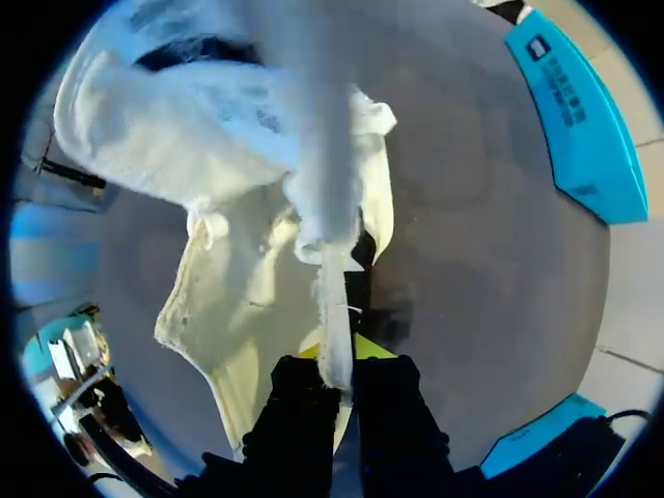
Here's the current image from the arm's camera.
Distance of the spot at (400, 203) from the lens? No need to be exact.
18 centimeters

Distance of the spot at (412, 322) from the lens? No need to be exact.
18 centimeters

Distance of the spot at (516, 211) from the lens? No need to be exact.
18 centimeters

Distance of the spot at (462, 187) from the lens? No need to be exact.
18 centimeters

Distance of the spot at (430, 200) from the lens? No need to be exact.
18 centimeters

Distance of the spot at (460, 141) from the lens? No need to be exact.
18 centimeters

